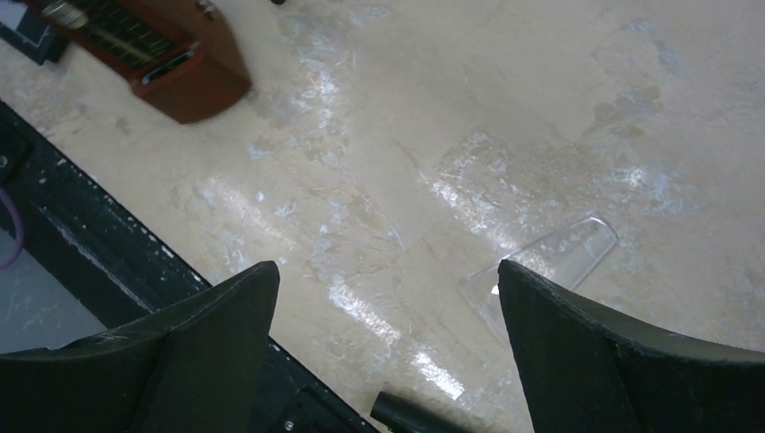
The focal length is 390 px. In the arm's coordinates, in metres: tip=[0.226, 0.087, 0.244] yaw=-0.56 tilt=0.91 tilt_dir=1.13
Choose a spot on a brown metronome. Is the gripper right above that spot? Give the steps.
Brown metronome: pixel (163, 41)
Spot straight below the gripper: (422, 270)
Gap right in the picture: about -0.207 m
Gap up in the picture: about 0.190 m
Picture right, in the arm's axes = (cos(yaw), sin(yaw)) = (cos(-0.56), sin(-0.56)) = (0.847, -0.531)
Picture up, in the arm's axes = (-sin(yaw), cos(yaw)) = (0.531, 0.847)
Move = gap right * picture right + gap up * picture up = -0.207 * (0.847, -0.531) + 0.190 * (0.531, 0.847) = (-0.074, 0.271) m
Goal = tip + move = (0.226, 0.087) + (-0.074, 0.271) = (0.152, 0.358) m
Distance to move = sqrt((-0.074)^2 + 0.271^2) = 0.281 m
Lined up (within 0.02 m)? 0.281 >= 0.02, so no
